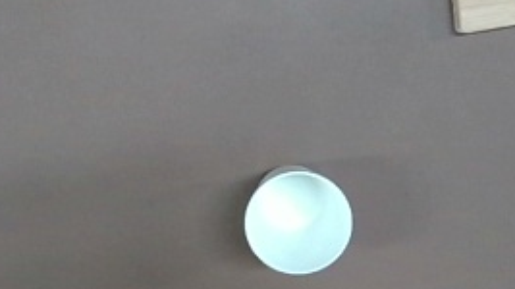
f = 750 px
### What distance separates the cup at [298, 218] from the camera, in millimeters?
560

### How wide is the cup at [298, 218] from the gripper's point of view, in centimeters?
7.9

